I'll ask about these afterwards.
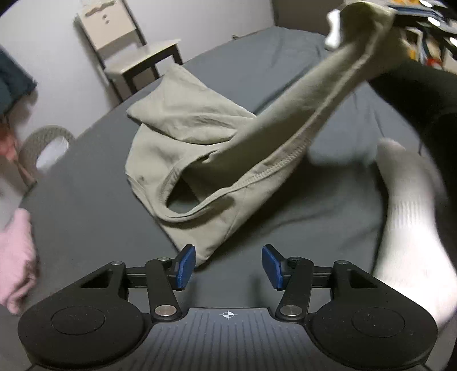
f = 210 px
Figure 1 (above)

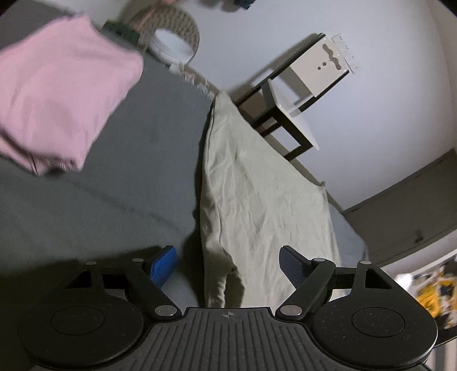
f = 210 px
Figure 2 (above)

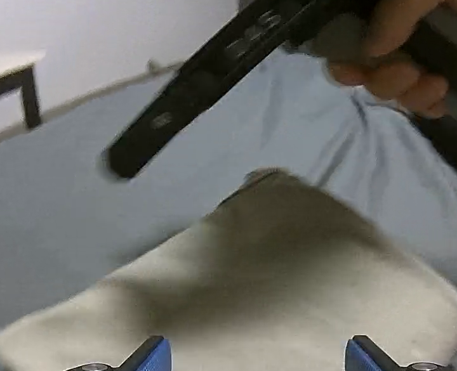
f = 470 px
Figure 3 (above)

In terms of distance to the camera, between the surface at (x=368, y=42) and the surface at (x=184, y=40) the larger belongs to the surface at (x=184, y=40).
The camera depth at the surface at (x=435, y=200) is 41.7 centimeters.
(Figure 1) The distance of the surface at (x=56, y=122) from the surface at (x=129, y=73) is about 70.1 centimeters.
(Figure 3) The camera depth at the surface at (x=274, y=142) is 51.6 centimeters.
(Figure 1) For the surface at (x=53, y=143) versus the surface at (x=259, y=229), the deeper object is the surface at (x=53, y=143).
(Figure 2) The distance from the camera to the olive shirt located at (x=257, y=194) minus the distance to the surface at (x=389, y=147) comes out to -141.5 centimeters.
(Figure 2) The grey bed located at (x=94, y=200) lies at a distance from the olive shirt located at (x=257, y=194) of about 19.1 centimeters.
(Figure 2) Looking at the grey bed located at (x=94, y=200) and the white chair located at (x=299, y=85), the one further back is the white chair.
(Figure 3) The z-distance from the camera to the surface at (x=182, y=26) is 236.3 centimeters.
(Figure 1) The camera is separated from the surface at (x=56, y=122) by 105.6 centimeters.
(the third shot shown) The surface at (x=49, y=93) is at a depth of 178.4 centimeters.
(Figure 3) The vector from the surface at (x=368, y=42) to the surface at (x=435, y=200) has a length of 27.2 centimeters.
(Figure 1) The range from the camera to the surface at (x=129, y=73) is 91.0 centimeters.
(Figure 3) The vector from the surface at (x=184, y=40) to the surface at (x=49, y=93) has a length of 87.0 centimeters.
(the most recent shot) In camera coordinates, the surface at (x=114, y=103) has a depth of 62.4 centimeters.
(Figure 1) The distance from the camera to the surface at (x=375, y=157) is 24.7 centimeters.
